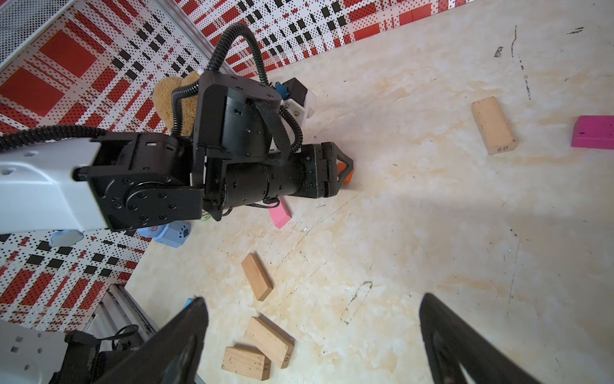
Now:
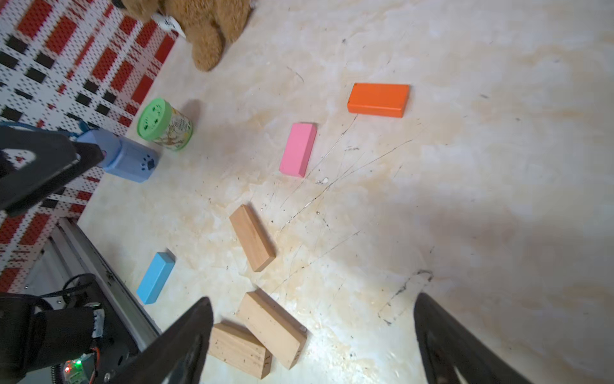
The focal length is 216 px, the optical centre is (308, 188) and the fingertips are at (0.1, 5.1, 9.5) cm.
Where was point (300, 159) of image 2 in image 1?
[288, 216]
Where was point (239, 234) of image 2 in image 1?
[247, 275]
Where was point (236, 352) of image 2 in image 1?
[244, 363]
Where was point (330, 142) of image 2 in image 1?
[307, 203]
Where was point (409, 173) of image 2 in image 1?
[356, 217]
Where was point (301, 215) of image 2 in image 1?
[289, 255]
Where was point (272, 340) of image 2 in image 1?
[269, 348]
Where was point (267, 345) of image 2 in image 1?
[266, 352]
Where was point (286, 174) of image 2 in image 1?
[280, 228]
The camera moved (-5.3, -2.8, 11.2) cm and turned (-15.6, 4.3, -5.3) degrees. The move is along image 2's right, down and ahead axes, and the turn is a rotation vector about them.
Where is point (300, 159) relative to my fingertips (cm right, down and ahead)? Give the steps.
Same point in image 1: (288, 216)
Lens distortion: small
With the camera's turn undone = (288, 216) rotated by (15.6, -4.3, 5.3) degrees = (272, 154)
Shift in x = 272 - 300 = -28 px
Pixels from centre = 272 - 308 = -36 px
Depth = (focal length · move right - pixels from centre · move ahead) / shift = (216 · (-5.3) - (-36) · 11.2) / (-28) = (-1144.8 - (-403.2)) / (-28) = -741.6 / (-28) = 26.5 cm
Right of the camera ≈ -1.0 cm
Down from the camera ≈ -3.3 cm
From the fingertips = (right, down, depth) - fingertips = (-1.0, -3.3, 26.5) - (0.1, 5.1, 9.5) = (-1.1, -8.4, 17.0) cm
Is that point where the fingertips would close? no
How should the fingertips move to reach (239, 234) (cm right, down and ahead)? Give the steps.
Same point in image 1: (247, 275)
Lens distortion: small, but non-square pixels can throw off triangulation
Estimated depth ≈ 25.9 cm
Right of the camera ≈ -8.4 cm
Down from the camera ≈ 5.2 cm
From the fingertips = (right, down, depth) - fingertips = (-8.4, 5.2, 25.9) - (0.1, 5.1, 9.5) = (-8.5, 0.1, 16.4) cm
Is that point where the fingertips would close? no
